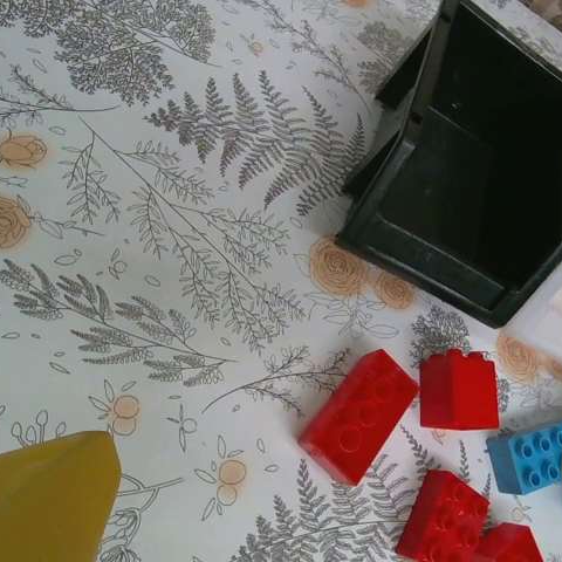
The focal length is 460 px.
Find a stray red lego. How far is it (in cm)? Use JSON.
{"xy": [450, 512], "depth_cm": 23.8}
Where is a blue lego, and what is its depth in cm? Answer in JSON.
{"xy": [528, 457], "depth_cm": 26.7}
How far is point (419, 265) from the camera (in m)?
0.262
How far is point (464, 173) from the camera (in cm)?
35.3
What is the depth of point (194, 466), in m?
0.210
